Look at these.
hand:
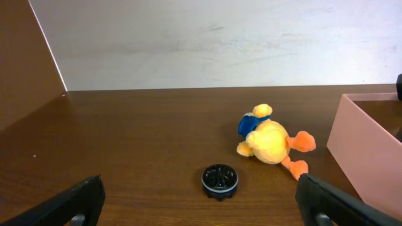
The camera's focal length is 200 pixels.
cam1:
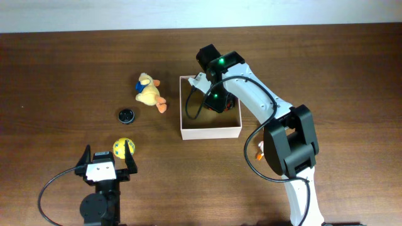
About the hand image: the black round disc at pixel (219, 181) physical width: 5.0 cm
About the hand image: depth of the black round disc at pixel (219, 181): 28.4 cm
